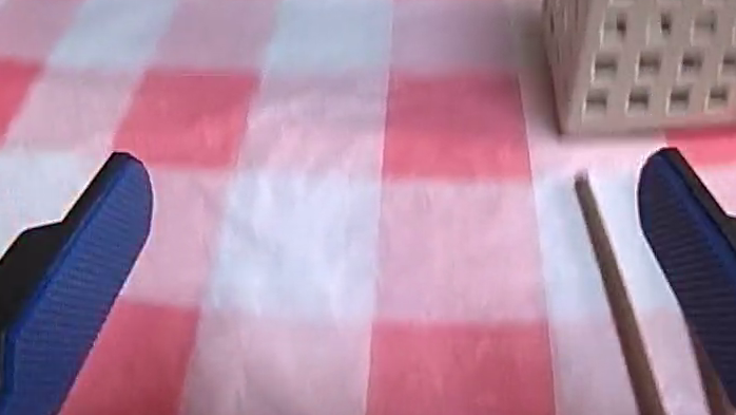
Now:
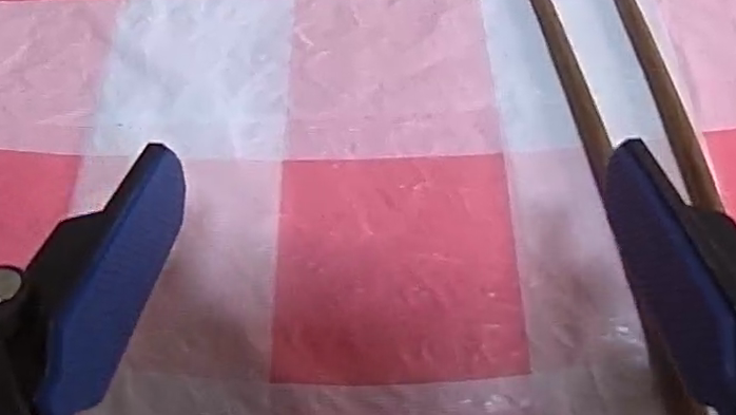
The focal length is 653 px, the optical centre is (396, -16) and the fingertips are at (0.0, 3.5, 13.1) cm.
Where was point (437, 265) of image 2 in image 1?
[492, 407]
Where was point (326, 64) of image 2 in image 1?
[407, 243]
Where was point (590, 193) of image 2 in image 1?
[616, 353]
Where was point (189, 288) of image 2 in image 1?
out of view
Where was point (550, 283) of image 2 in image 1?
out of view
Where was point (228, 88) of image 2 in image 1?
[326, 259]
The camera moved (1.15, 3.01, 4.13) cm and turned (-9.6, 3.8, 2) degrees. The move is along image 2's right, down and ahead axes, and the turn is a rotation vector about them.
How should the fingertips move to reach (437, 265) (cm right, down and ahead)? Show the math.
Same point in image 1: (492, 407)
Lens distortion: too large to triangulate
Estimated depth: about 14.2 cm
Right of the camera: about 0.9 cm
Down from the camera: about 6.5 cm
Offset = (right, down, depth) - fingertips = (0.9, 6.5, 14.2) - (0.0, 3.5, 13.1) = (0.9, 3.0, 1.1) cm
If I closed now, would that point be between the fingertips? no
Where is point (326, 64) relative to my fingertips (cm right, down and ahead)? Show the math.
Same point in image 1: (407, 243)
Lens distortion: too large to triangulate
Estimated depth: about 18.3 cm
Right of the camera = (x - centre x) * depth / focal length = (326 - 396) * 18.3 / 653 = -2.0 cm
Down from the camera = (y - centre y) * depth / focal length = (64 - (-16)) * 18.3 / 653 = 2.2 cm
Offset = (right, down, depth) - fingertips = (-2.0, 2.2, 18.3) - (0.0, 3.5, 13.1) = (-2.0, -1.3, 5.2) cm
If I closed now, would that point be between the fingertips? no
